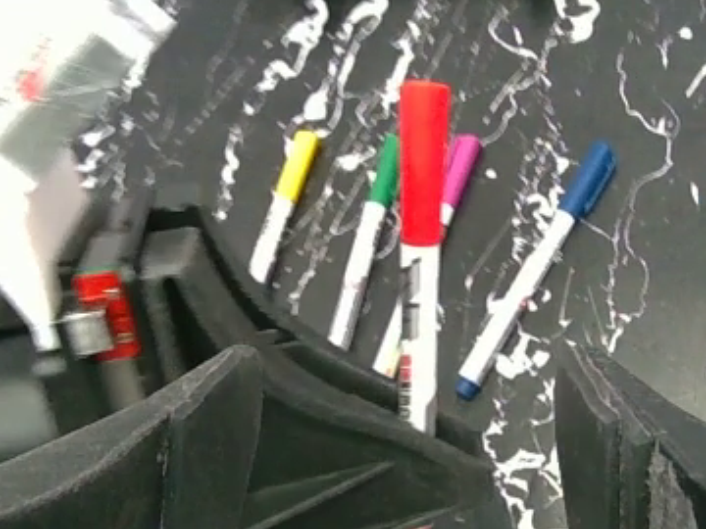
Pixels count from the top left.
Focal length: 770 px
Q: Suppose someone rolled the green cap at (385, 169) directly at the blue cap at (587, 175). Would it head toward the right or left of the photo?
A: Right.
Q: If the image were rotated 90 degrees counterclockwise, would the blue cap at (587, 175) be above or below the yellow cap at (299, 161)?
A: Above.
